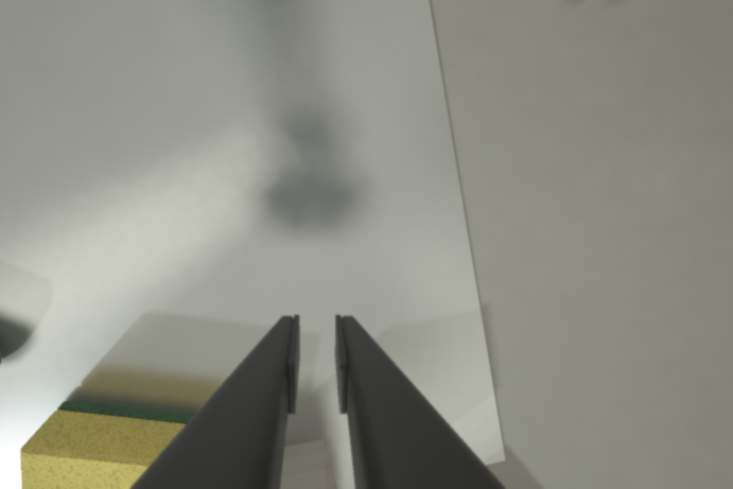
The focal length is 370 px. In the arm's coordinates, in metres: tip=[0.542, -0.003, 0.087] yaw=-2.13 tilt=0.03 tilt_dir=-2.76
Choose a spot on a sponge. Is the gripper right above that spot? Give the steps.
Sponge: pixel (96, 446)
Where the gripper would land: (314, 262)
Gap right in the image ≈ -0.104 m
Gap up in the image ≈ -0.081 m
Image right, in the arm's axes = (cos(yaw), sin(yaw)) = (cos(-2.13), sin(-2.13)) = (-0.531, -0.848)
Image up, in the arm's axes = (-sin(yaw), cos(yaw)) = (0.848, -0.531)
Move = gap right · image right + gap up · image up = -0.104 · (-0.531, -0.848) + (-0.081) · (0.848, -0.531) = (-0.013, 0.131) m
New position = tip + move = (0.542, -0.003) + (-0.013, 0.131) = (0.529, 0.128) m
Length of the move = √((-0.013)² + 0.131²) = 0.132 m
Lined up (within 0.02 m)? 0.132 ≥ 0.02, so no
